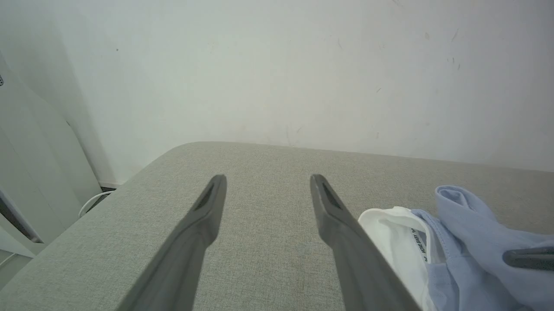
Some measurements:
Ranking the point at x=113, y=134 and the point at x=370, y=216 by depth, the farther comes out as the point at x=113, y=134.
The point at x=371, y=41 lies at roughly 0.51 m from the camera.
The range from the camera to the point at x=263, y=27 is 0.53 m.
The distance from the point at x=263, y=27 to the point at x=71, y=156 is 0.80 m.
